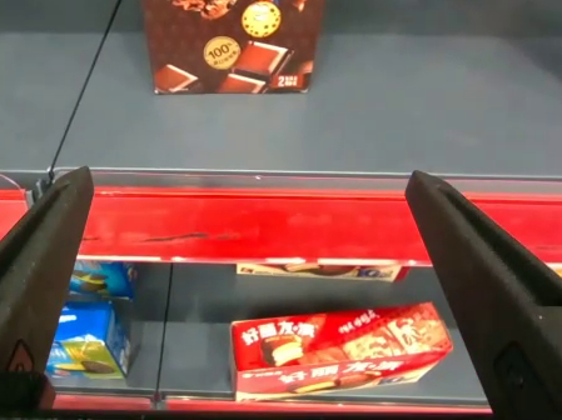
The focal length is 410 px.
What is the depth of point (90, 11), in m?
0.397
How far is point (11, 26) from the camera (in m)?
0.382
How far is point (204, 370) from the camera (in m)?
0.551
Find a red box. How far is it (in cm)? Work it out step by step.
Location: (338, 344)
Endpoints: (234, 361), (451, 340)
Span in pixels = √((451 - 234)² + (361 - 340)²) = 218 px
Real span ≈ 25.0 cm
Depth = focal length × real span / span in pixels = 410 × 25.0 / 218 = 47.0 cm
